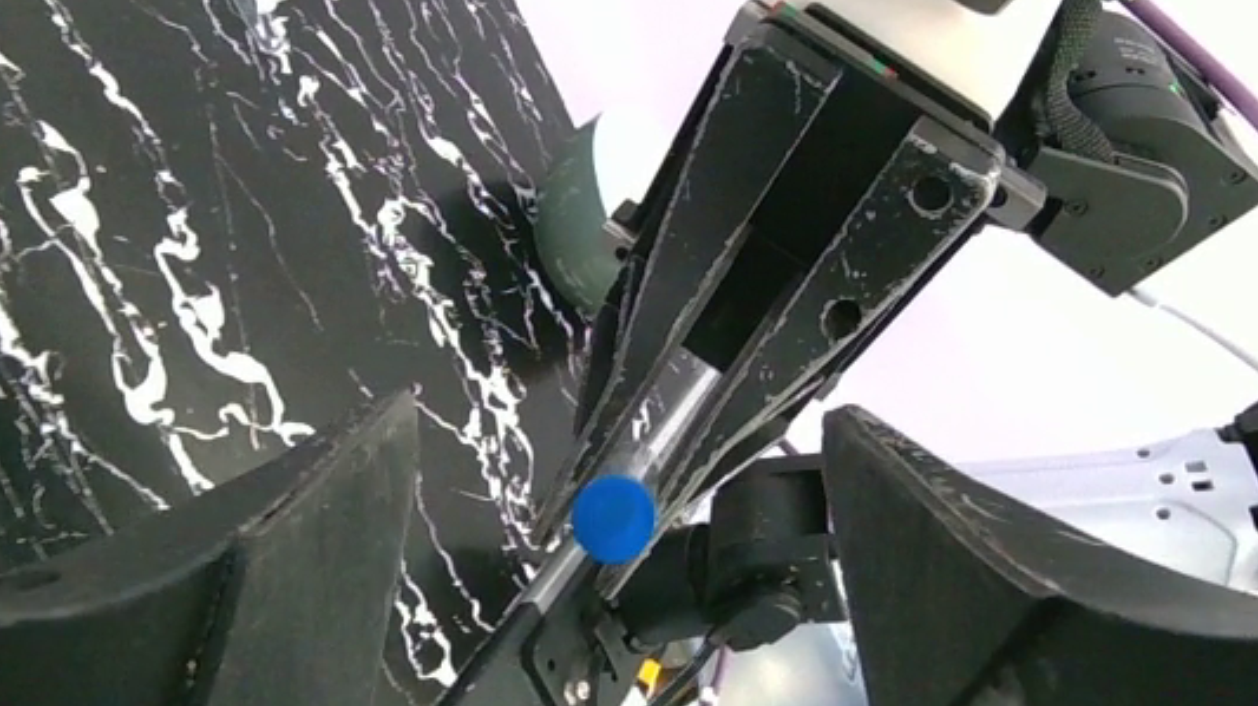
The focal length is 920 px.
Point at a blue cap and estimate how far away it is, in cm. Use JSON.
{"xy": [612, 511], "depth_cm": 14.2}
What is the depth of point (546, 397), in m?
0.566
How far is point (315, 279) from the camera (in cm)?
43.6
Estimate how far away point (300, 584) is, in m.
0.093
